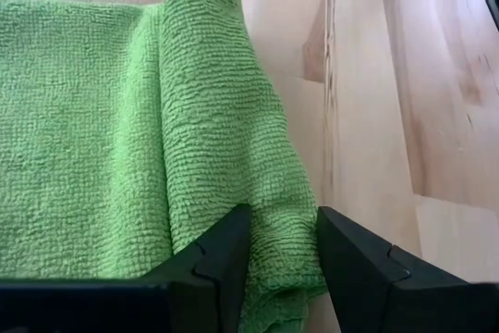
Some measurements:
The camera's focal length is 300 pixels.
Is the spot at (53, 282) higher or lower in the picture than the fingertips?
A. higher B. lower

B.

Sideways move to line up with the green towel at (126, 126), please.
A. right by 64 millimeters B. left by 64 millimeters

B.

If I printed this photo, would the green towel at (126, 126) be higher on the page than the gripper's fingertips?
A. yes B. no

A.

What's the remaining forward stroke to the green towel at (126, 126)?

20 millimeters

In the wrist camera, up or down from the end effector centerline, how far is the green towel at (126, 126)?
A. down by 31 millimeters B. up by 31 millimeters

B.

